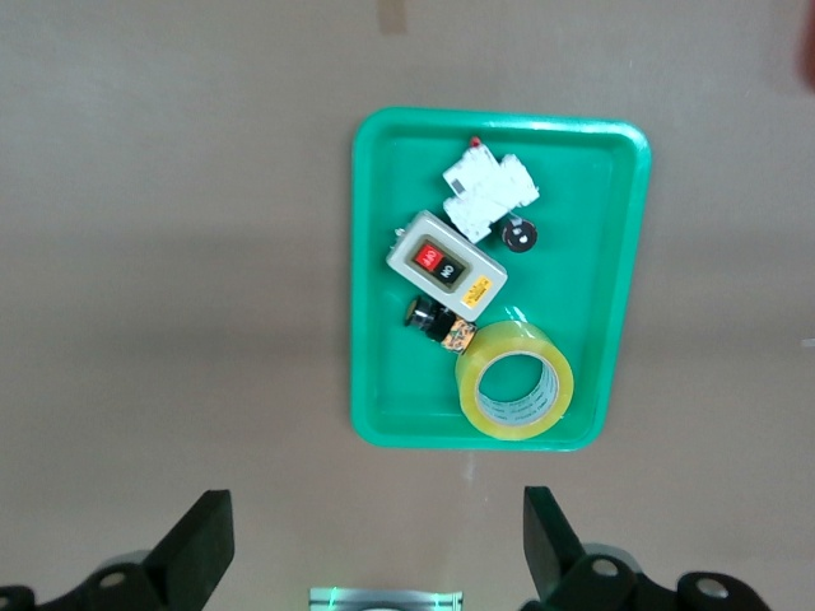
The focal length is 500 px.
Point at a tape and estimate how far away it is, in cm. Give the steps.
Pixel: (522, 419)
Edges: (471, 341), (554, 424)
Span in pixels = sqrt((554 - 471)^2 + (424 - 341)^2) = 117 px
Real span ≈ 11.8 cm
Depth = focal length * real span / span in pixels = 500 * 11.8 / 117 = 50.4 cm
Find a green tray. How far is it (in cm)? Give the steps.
Pixel: (590, 164)
Edges: (488, 448), (503, 115)
Span in pixels = sqrt((503 - 488)^2 + (448 - 115)^2) = 333 px
Real span ≈ 33.3 cm
Depth = focal length * real span / span in pixels = 500 * 33.3 / 333 = 50.0 cm
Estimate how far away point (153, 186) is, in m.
0.46
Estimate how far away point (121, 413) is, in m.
0.54
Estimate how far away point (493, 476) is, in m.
0.57
